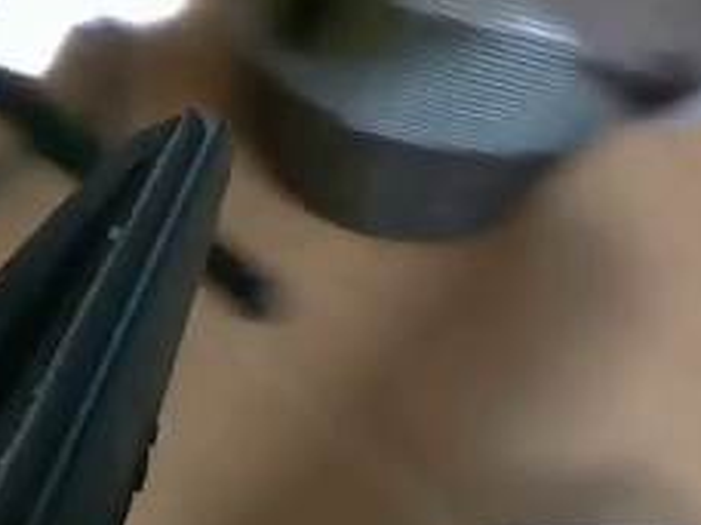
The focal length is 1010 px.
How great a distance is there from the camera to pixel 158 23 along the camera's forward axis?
1.089 metres

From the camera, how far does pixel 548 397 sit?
0.929 meters

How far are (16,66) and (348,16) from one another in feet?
1.534

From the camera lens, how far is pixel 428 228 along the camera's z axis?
95.2 cm

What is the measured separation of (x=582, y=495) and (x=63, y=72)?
64.8 centimetres

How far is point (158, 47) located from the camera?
107.2 cm

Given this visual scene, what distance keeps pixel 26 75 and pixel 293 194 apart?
0.290 metres

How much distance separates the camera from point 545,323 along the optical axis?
3.173ft

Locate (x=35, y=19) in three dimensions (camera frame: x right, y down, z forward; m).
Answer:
(-0.309, -0.246, 1.045)

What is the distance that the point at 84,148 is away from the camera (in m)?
0.985

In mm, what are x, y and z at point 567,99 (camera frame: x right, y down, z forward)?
(169, -129, 765)

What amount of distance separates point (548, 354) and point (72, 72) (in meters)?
0.547

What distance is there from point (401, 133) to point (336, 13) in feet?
0.509

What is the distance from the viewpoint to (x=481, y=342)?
95.1cm

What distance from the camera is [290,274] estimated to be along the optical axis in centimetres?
96.3

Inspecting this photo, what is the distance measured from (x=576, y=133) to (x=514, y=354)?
235mm

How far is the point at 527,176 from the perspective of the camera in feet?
2.867

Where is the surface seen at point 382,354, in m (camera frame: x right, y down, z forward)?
(0.032, 0.081, 0.933)
